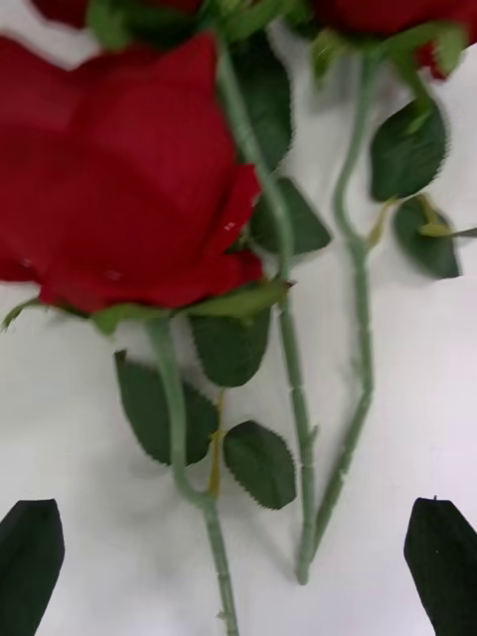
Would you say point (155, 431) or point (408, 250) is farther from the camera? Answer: Point (408, 250).
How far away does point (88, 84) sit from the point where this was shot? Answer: 8.0 cm.
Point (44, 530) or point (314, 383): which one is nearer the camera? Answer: Point (44, 530).
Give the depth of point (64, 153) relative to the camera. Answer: 7.8 cm.
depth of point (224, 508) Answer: 18.1 cm.
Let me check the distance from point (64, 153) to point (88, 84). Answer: 1.6 cm.
